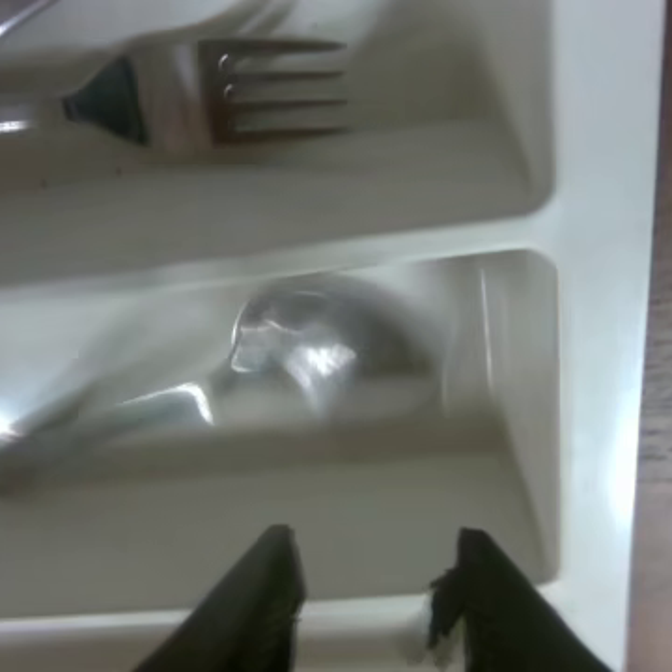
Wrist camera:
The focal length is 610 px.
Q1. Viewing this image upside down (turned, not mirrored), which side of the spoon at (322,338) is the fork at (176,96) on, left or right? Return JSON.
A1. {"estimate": "right"}

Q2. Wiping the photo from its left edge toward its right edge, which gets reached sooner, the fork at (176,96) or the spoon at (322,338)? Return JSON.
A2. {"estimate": "the fork"}

